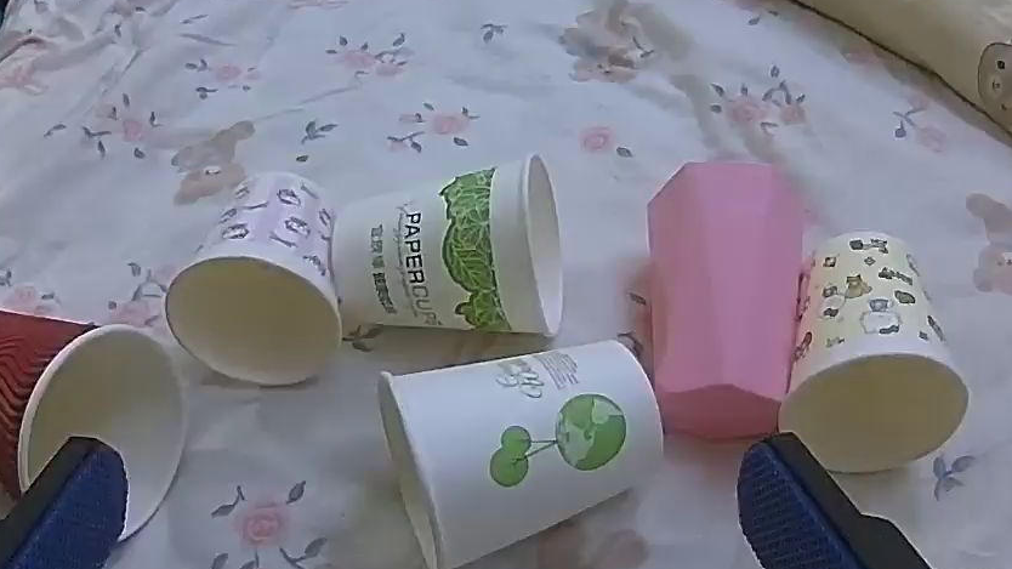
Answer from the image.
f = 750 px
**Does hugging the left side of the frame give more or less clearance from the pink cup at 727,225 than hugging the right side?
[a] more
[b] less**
[a] more

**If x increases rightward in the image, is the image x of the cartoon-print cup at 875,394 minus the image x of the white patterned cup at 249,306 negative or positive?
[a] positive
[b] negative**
[a] positive

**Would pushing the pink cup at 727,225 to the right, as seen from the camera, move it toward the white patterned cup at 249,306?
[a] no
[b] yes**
[a] no

